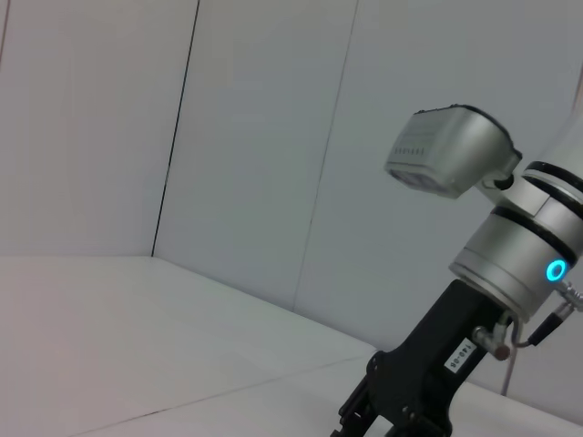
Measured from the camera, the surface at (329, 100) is 1000 mm away.
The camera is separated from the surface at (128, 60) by 1086 mm.
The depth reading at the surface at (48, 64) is 962 mm.
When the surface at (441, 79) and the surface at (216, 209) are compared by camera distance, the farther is the surface at (216, 209).
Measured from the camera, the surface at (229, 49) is 1144 mm away.
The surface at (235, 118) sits 1125 mm from the camera.
